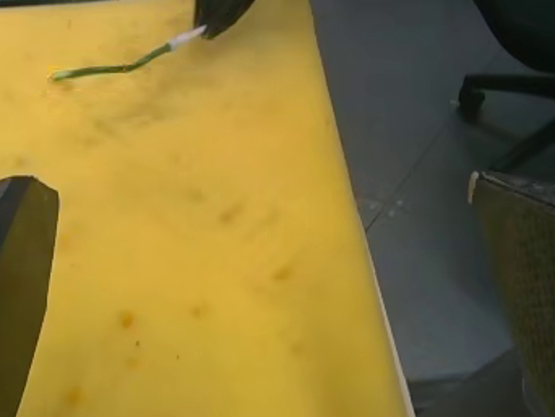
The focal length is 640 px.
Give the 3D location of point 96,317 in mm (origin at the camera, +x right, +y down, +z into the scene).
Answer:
(-59, 36, 210)

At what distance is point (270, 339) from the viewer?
0.673 ft

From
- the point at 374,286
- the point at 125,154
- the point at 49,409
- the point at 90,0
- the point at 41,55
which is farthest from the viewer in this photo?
the point at 90,0

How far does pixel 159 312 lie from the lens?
0.211 m

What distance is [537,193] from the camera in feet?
0.289

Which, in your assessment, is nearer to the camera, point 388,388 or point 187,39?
point 388,388

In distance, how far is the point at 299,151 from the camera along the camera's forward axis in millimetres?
275

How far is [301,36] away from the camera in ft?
1.141

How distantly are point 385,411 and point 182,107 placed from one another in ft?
0.552

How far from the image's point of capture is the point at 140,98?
30.5cm

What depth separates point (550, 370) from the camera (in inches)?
3.37

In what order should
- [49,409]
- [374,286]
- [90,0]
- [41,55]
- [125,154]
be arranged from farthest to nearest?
[90,0]
[41,55]
[125,154]
[374,286]
[49,409]

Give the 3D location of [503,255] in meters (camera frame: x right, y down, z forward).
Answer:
(0.032, 0.006, 0.096)

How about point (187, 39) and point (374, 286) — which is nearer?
point (374, 286)

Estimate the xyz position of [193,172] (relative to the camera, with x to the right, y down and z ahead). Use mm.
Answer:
(-35, -15, 264)

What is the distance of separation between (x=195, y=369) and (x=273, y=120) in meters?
0.131

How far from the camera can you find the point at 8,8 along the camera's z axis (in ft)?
1.274

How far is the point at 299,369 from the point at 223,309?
3.2 centimetres

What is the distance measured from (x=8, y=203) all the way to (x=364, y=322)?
0.151 metres

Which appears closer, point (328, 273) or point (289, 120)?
point (328, 273)

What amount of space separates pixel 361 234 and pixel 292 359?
0.200 feet

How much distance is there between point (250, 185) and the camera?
0.259m

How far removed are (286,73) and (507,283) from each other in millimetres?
239
